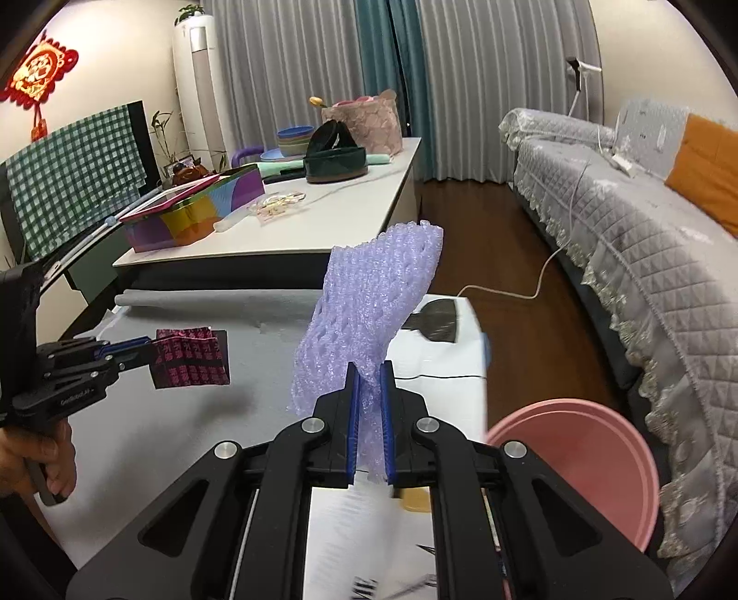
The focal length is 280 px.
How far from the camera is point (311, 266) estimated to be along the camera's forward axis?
0.32m

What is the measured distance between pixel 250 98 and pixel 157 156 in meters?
0.92

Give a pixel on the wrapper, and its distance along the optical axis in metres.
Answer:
(192, 358), 0.214 metres

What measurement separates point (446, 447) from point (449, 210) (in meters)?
1.52

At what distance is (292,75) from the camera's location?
1.57 metres

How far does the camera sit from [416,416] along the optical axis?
0.08 meters

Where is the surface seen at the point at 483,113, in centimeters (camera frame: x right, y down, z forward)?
(79.4, -131.1, 152.1)

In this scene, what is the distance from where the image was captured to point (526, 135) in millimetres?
1119

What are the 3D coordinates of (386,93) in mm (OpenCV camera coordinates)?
(54, -649, 700)

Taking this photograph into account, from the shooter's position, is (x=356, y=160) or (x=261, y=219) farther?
(x=356, y=160)

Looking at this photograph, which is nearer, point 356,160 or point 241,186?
point 241,186

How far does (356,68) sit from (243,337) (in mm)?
2042

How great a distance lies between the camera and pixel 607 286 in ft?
1.65

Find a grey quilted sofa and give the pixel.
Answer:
(646, 240)

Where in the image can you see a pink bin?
(595,457)

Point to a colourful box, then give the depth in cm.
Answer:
(194, 217), 38.0 cm

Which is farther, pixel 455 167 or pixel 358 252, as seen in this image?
pixel 455 167

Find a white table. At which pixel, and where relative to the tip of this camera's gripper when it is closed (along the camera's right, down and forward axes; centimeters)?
(351, 213), offset (-2.6, -16.3, 25.7)

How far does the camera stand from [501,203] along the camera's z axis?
1472 millimetres

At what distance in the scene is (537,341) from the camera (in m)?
0.66

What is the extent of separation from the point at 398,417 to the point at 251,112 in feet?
8.30

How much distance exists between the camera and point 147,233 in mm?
397

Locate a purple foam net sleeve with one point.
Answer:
[374, 300]
